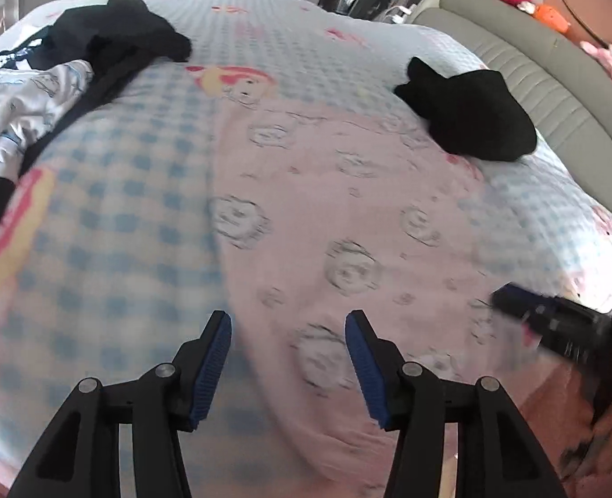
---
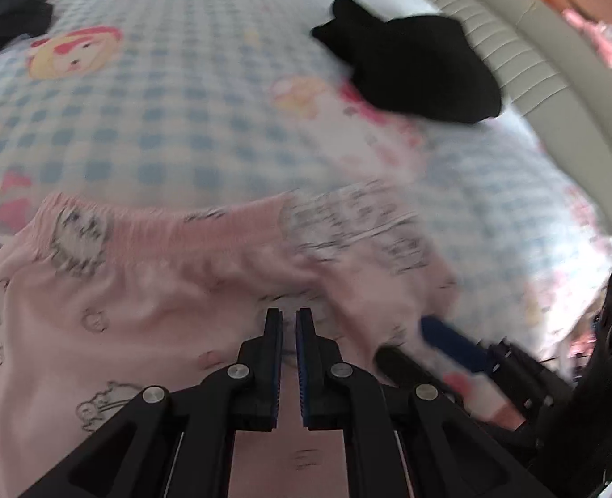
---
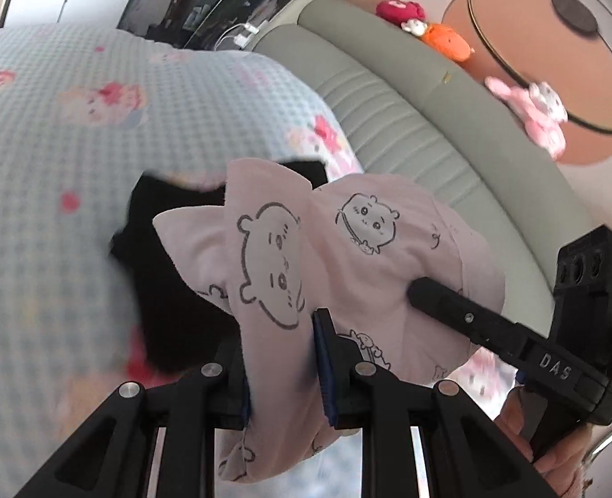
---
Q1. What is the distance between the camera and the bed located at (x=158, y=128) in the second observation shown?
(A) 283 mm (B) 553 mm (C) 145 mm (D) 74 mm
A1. C

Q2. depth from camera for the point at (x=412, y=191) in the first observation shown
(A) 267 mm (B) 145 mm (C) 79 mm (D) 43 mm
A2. A

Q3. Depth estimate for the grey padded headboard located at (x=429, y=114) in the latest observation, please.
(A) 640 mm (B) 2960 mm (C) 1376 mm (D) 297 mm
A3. A

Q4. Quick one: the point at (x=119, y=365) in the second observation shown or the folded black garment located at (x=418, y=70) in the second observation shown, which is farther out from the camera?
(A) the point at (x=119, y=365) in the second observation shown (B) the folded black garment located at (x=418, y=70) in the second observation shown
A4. B

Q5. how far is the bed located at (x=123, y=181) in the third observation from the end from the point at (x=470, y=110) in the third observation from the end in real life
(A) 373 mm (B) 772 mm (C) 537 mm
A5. C

